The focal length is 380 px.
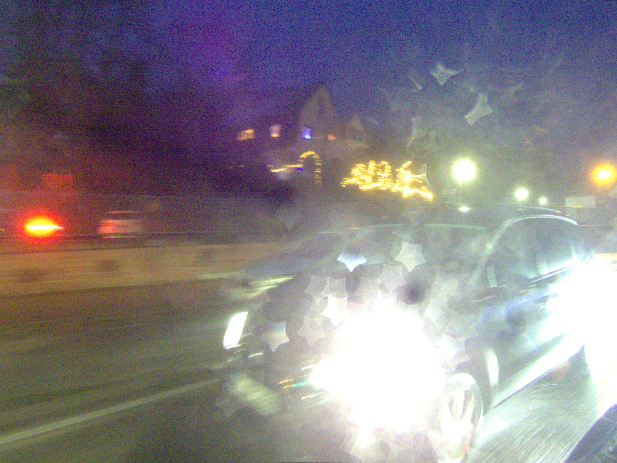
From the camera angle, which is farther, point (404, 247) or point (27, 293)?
point (27, 293)

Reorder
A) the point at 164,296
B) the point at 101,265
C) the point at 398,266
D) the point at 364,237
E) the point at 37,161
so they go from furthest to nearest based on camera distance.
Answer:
the point at 37,161
the point at 164,296
the point at 101,265
the point at 398,266
the point at 364,237

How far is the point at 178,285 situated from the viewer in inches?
364

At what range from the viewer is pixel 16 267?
760 centimetres

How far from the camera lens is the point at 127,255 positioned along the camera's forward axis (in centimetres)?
891

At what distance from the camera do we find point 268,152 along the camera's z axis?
1212 inches

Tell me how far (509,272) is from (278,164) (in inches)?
1075

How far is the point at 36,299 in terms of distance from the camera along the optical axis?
7518 millimetres

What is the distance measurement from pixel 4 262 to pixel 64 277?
1060 mm

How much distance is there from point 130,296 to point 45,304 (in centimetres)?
193

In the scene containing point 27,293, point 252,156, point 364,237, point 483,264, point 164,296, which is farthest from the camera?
point 252,156

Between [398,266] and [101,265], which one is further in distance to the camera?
[101,265]

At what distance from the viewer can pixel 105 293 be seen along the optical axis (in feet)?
27.7

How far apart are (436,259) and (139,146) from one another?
27.8 m

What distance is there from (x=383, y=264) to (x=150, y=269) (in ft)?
21.8

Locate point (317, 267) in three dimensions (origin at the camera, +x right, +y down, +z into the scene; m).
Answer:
(0.09, 0.34, 3.75)

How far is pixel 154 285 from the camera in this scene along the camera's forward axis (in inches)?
359

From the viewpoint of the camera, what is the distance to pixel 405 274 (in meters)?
4.52

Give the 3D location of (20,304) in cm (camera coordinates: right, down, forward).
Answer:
(-512, 125, 679)

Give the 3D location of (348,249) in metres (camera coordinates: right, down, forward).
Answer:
(0.42, 0.17, 3.96)

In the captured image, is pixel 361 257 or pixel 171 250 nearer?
pixel 361 257

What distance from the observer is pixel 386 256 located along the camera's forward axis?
185 inches

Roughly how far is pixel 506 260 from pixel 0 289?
8777 mm
